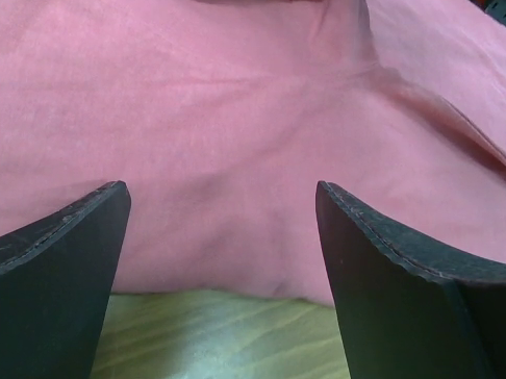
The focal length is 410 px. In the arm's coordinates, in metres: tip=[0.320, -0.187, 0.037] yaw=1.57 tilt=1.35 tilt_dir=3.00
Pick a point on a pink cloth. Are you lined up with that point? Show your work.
Pink cloth: at (177, 44)
Where the gripper would land if lowered straight down: (190, 206)
Gap right in the picture ≈ -0.012 m
Gap up in the picture ≈ 0.076 m
Picture right, in the arm's axes = (cos(yaw), sin(yaw)) = (cos(1.57), sin(1.57)) = (0.001, 1.000)
Picture up, in the arm's axes = (-sin(yaw), cos(yaw)) = (-1.000, 0.001)
Move = gap right × picture right + gap up × picture up = -0.012 × (0.001, 1.000) + 0.076 × (-1.000, 0.001) = (-0.076, -0.012) m
Target = tip + move = (0.320, -0.187) + (-0.076, -0.012) = (0.244, -0.199) m
Distance to move = √((-0.076)² + (-0.012)²) = 0.077 m
Lined up (within 0.02 m)? 0.077 ≥ 0.02, so no
